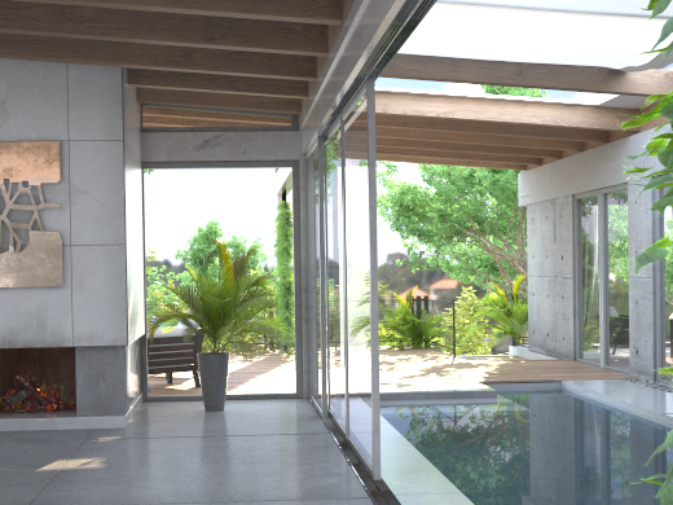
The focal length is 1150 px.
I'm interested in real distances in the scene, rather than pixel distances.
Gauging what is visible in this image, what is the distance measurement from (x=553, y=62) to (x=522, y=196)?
875cm

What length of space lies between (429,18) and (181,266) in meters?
4.40

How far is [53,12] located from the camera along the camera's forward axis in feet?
29.0

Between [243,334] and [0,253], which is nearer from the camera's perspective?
[0,253]

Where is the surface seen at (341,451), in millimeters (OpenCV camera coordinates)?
(36, 1595, 9167)

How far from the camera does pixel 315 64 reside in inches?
402

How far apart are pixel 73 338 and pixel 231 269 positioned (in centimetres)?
194

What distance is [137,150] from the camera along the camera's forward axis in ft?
40.2

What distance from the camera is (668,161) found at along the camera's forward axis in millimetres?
1920

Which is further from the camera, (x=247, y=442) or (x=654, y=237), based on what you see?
(x=654, y=237)

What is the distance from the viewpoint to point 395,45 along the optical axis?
6.69m

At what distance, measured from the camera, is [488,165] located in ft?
66.0

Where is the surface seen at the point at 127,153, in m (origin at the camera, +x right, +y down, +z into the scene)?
(-2.00, -0.95, 10.97)

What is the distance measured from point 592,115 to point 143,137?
5.68m

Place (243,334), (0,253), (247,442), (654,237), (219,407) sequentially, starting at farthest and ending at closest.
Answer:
(654,237), (243,334), (219,407), (0,253), (247,442)

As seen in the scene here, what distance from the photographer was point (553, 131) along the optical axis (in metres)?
15.8

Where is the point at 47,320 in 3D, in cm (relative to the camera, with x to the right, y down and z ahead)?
(-269, 63, 1056)

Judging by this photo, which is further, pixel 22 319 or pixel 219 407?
pixel 219 407

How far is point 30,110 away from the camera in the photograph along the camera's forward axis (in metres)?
10.6

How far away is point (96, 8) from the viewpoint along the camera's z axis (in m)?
8.88

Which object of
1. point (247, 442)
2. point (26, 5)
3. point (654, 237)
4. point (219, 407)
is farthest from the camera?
point (654, 237)

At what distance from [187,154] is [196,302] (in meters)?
1.91

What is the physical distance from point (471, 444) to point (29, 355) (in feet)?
17.7
